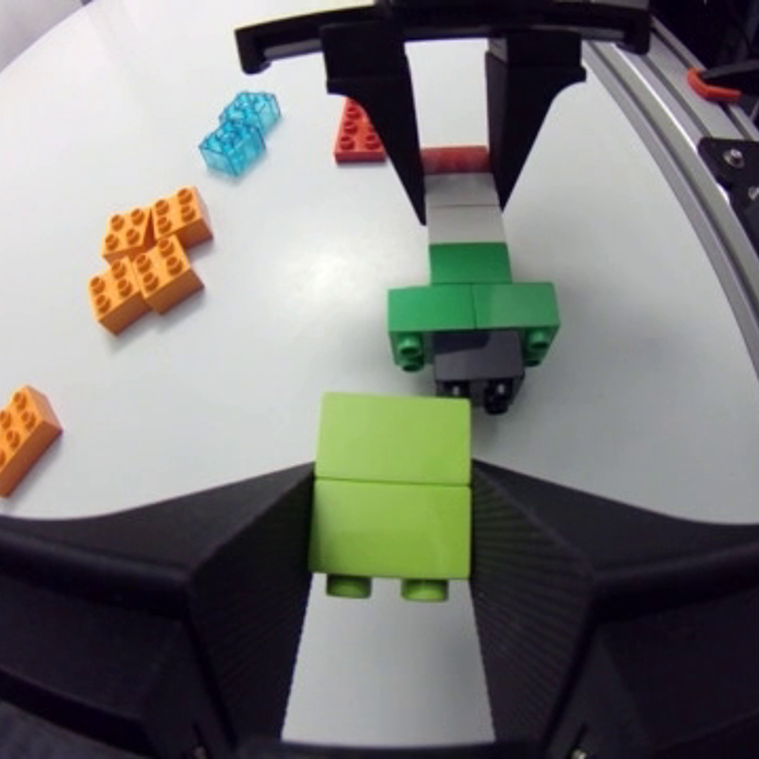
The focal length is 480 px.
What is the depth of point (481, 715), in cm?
15.1
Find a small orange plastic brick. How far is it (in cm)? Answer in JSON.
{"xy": [22, 433], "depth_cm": 20.5}
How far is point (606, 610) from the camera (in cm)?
3.6
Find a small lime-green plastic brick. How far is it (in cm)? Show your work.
Pixel: (393, 435)
Edge pixels: (319, 435), (469, 443)
Size in the image = √((469 − 319)² + (443 − 435)²) = 150 px
True size ≈ 3.2 cm
Distance = focal length × true size / size in the image = 480 × 3.2 / 150 = 10.2 cm
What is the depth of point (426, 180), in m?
0.200
